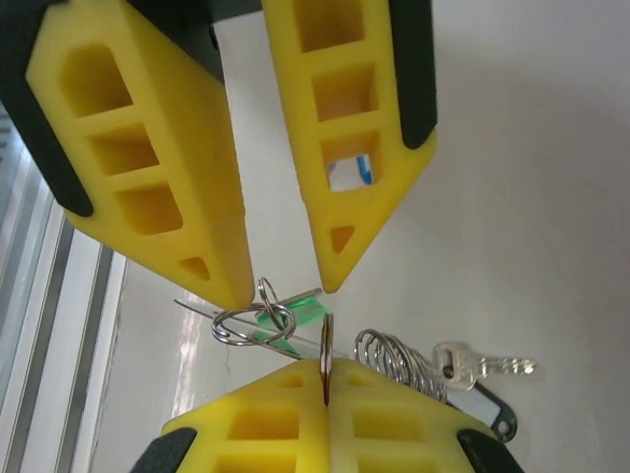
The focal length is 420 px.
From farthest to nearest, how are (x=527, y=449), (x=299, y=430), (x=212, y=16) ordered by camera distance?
(x=527, y=449) > (x=212, y=16) > (x=299, y=430)

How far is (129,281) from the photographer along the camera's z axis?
0.849ft

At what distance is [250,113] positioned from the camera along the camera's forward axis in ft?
0.926

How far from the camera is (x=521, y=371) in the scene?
0.228 metres

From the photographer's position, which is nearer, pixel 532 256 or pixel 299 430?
pixel 299 430

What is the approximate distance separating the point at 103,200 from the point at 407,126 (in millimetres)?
56

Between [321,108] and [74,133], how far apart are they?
0.043 metres

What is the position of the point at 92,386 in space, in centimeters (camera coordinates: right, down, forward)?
(-12.8, 8.6, 24.5)

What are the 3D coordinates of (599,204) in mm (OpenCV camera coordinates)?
(170, -19, 248)

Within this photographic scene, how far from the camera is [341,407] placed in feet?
0.229

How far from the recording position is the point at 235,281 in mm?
89

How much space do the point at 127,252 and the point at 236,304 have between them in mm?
24

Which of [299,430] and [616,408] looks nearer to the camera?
[299,430]

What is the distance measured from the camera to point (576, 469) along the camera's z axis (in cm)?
21.4

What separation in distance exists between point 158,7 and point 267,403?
77 mm

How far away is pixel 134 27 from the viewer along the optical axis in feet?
0.222

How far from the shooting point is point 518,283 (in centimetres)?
24.0

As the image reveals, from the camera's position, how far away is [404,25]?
6.6 centimetres

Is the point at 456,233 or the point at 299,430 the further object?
the point at 456,233

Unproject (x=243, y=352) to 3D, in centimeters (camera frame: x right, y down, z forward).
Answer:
(-4.0, 6.6, 24.2)

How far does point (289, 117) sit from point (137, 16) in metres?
0.030

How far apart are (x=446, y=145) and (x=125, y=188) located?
22.8cm

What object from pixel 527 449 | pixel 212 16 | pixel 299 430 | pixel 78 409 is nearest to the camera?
pixel 299 430
